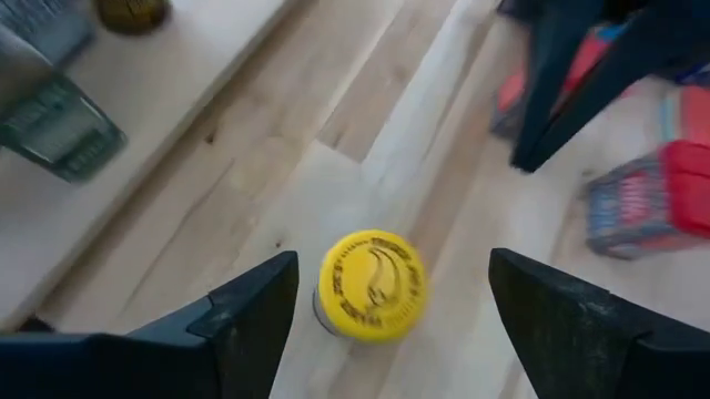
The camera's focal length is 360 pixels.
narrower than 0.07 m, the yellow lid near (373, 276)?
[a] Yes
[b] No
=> [a] Yes
